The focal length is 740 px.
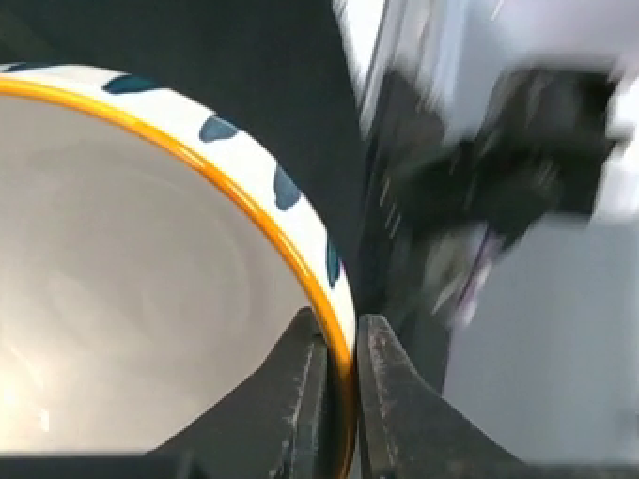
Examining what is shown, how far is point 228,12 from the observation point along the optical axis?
0.378 meters

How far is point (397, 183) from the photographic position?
458 mm

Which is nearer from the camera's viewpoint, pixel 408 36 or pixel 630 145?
pixel 630 145

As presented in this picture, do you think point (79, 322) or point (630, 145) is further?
point (630, 145)

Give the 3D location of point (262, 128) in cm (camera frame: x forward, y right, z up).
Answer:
(37.4, -2.9, 5.6)

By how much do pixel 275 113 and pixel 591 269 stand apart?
1.560 feet

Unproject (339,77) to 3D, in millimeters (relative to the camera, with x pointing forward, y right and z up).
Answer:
(421, 12, 92)

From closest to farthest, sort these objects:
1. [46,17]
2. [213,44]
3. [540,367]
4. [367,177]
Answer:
[46,17]
[213,44]
[367,177]
[540,367]

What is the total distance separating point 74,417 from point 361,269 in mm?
287

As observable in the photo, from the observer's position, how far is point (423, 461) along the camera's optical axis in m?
0.076

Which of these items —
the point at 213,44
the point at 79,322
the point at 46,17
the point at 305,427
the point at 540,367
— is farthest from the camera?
the point at 540,367

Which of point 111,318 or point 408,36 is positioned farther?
point 408,36

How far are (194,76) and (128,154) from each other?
228mm

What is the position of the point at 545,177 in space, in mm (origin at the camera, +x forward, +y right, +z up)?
(385, 120, 33)

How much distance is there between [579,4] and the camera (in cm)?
67.9

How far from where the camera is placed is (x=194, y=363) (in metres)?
0.166

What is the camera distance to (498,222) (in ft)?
1.365

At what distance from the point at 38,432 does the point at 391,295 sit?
1.028 feet

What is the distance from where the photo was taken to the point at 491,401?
53.7 centimetres

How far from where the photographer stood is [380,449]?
82mm

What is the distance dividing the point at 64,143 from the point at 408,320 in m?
0.358

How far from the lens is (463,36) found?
2.014ft

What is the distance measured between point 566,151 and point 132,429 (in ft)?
0.928
